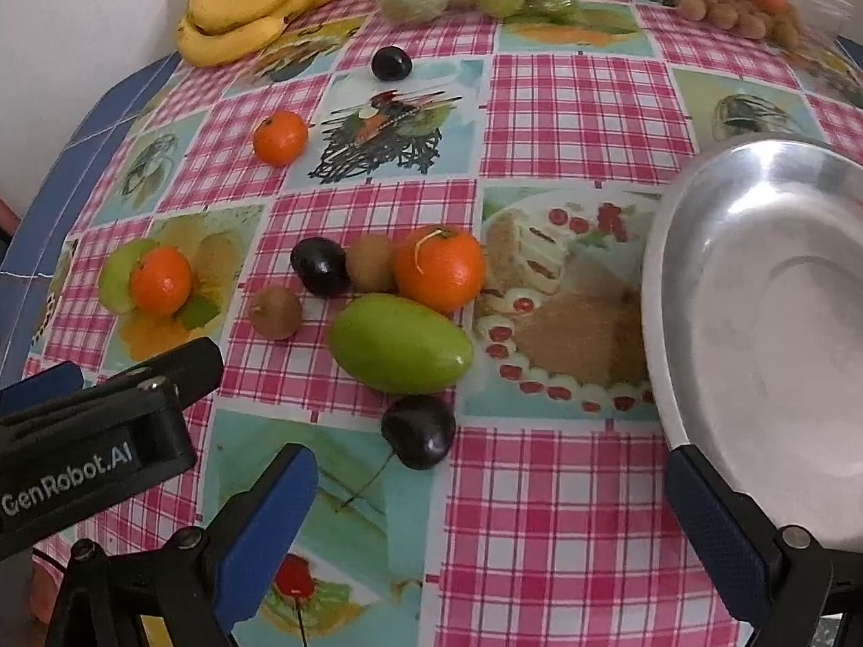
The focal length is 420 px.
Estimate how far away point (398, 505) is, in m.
0.153
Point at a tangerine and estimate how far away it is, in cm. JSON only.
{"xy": [438, 263], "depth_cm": 15.8}
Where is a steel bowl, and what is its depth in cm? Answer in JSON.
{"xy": [817, 354], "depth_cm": 15.7}
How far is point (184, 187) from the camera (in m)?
0.246
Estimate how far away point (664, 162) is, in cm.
20.8
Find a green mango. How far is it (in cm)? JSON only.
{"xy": [388, 341], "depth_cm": 14.7}
